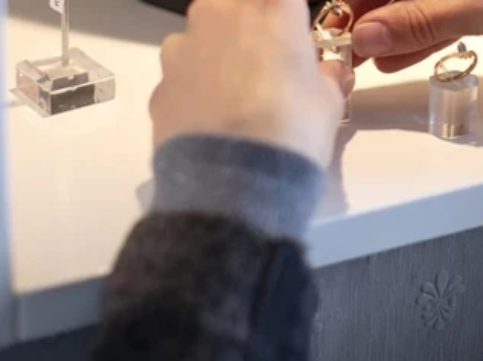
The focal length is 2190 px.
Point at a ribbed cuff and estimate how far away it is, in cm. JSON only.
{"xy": [238, 183], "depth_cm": 90.4}
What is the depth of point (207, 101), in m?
0.933
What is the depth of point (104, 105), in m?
1.103
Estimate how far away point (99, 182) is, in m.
1.010
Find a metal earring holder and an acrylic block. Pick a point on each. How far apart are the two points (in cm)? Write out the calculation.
Metal earring holder: at (72, 63), depth ≈ 111.2 cm
Acrylic block: at (63, 83), depth ≈ 108.9 cm
Difference across the image ≈ 0.9 cm
Depth difference = 111.2 − 108.9 = 2.3 cm
Distance = √(difference across the image² + depth difference²) = √(0.9² + 2.3²) = 2.5 cm
